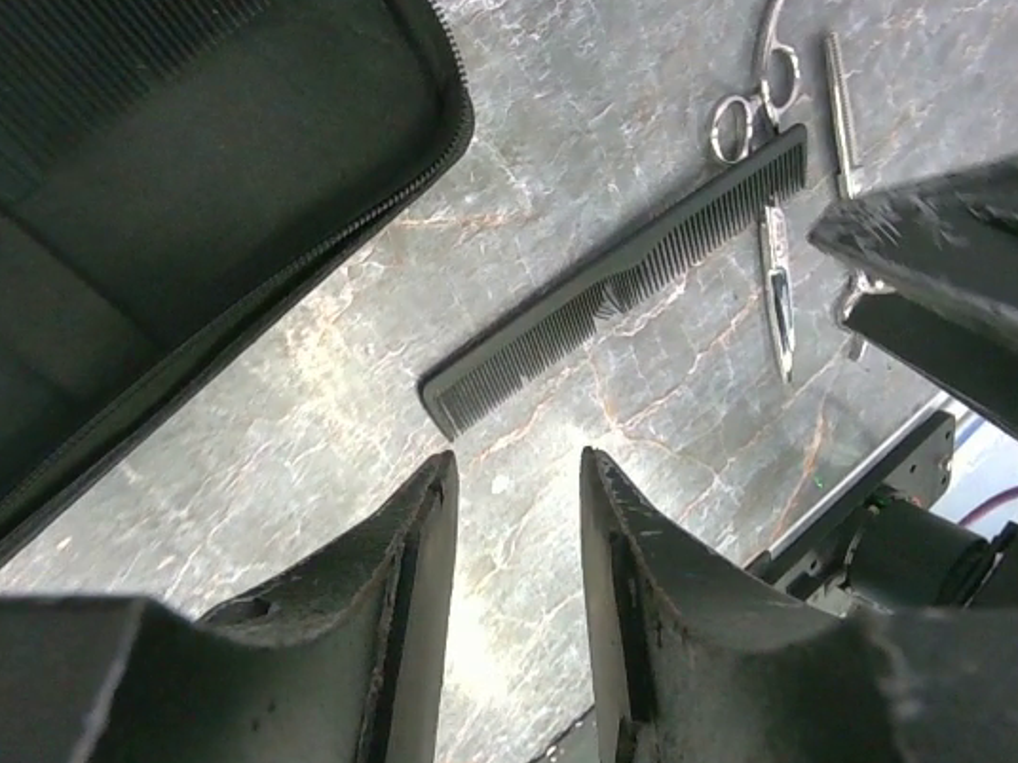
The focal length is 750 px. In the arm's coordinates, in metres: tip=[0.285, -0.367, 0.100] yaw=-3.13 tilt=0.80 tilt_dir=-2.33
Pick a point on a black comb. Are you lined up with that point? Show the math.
Black comb: at (538, 334)
Where the gripper would land if lowered vertically: (343, 358)
Offset right in the image ≈ 0.069 m
Offset up in the image ≈ -0.004 m
Image right, in the arm's axes = (cos(yaw), sin(yaw)) = (cos(-3.13), sin(-3.13)) = (-1.000, -0.012)
Image up, in the arm's axes = (-sin(yaw), cos(yaw)) = (0.012, -1.000)
Move = offset right × image right + offset up × image up = 0.069 × (-1.000, -0.012) + (-0.004) × (0.012, -1.000) = (-0.069, 0.003) m
New position = tip + move = (0.285, -0.367) + (-0.069, 0.003) = (0.216, -0.364) m
Length of the move = √((-0.069)² + 0.003²) = 0.069 m
Lined up (within 0.02 m)? 0.069 ≥ 0.02, so no
